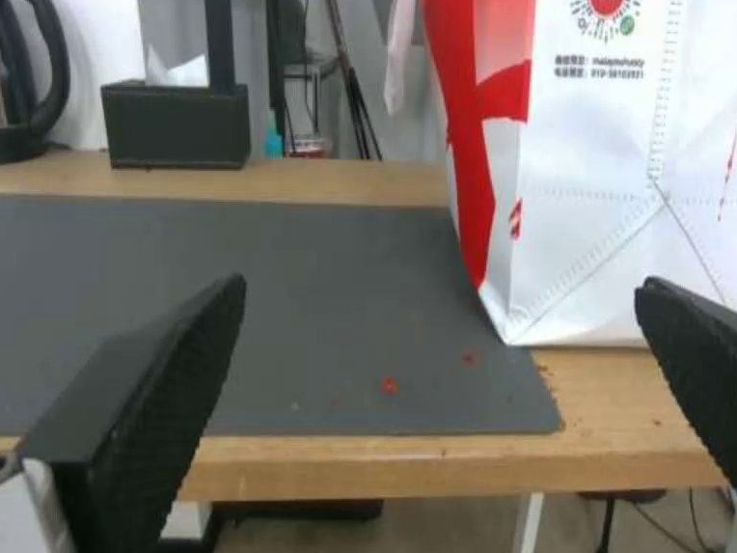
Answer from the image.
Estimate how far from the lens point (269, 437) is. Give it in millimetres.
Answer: approximately 271 millimetres
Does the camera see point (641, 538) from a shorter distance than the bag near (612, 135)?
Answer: no
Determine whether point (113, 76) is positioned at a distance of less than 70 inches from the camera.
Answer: yes
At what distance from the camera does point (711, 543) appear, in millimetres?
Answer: approximately 1235 millimetres
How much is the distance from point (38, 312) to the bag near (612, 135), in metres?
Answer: approximately 0.43 metres
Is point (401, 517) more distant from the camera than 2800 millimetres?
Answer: no
